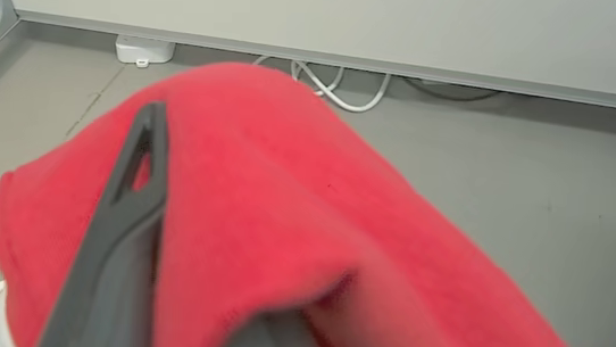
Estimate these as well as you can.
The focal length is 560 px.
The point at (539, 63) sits 71.1cm from the camera.
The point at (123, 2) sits 76.6cm from the camera.
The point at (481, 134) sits 78.9cm from the camera.
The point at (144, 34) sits 80.5cm from the camera.
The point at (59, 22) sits 82.5cm from the camera.
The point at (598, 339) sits 62.2cm from the camera.
